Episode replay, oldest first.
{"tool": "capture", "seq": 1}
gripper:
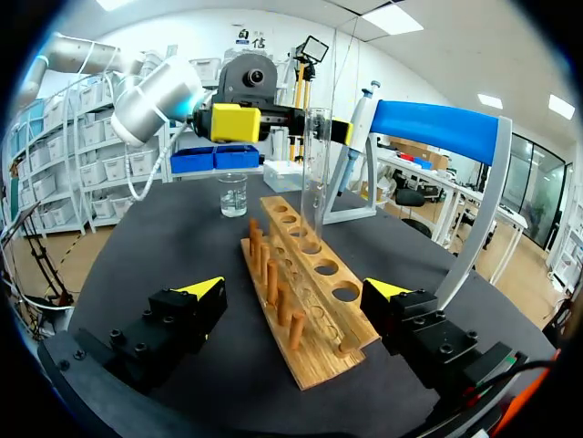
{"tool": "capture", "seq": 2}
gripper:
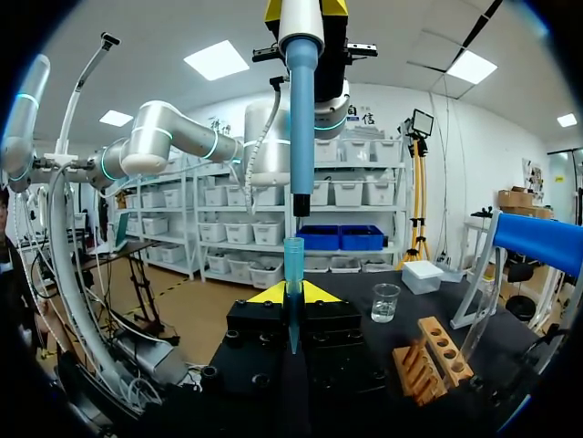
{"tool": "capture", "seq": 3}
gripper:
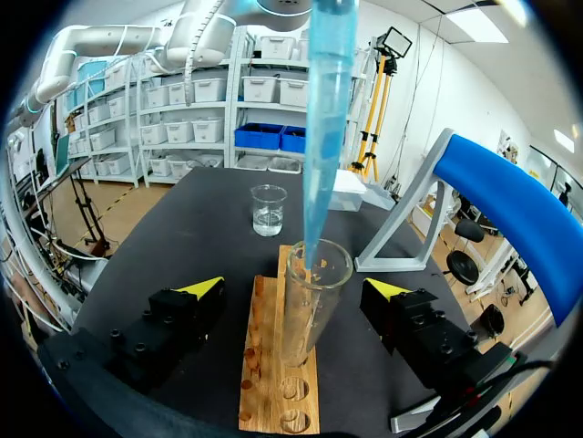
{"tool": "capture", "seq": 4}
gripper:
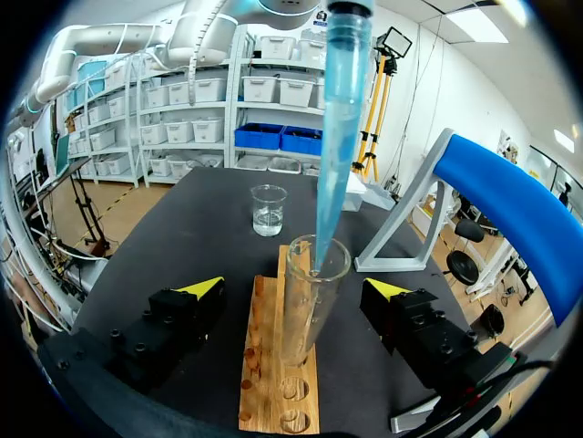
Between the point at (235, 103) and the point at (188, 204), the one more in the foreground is the point at (188, 204).
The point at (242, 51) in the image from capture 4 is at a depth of 1179 mm.
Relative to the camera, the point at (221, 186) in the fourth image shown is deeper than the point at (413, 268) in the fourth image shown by 193 mm.
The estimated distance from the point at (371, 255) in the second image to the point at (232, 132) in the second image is 2498 mm.
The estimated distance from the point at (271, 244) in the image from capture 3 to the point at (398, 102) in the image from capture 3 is 2436 mm.
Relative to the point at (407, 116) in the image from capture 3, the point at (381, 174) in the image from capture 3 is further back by 464 mm.
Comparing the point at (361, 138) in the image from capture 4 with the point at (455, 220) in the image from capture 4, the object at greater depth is the point at (455, 220) in the image from capture 4.
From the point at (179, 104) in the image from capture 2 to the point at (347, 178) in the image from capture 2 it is 2861 mm.
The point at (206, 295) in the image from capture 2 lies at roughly 1858 mm from the camera.
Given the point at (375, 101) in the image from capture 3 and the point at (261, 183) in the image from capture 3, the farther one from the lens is the point at (375, 101) in the image from capture 3.
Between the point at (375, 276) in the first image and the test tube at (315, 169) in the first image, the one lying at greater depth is the point at (375, 276) in the first image.
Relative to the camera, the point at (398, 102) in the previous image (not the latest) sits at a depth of 1835 mm.
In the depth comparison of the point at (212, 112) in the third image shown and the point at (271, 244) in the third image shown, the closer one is the point at (271, 244) in the third image shown.
